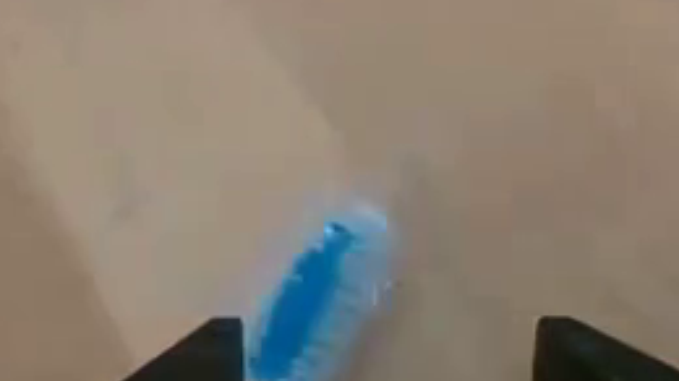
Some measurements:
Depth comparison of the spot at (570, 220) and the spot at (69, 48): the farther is the spot at (69, 48).
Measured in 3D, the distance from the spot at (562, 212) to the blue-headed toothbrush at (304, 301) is 41 mm.
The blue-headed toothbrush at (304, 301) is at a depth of 125 mm.
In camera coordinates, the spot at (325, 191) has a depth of 134 mm.
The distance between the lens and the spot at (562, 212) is 127 mm.
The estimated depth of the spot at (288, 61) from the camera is 143 mm.
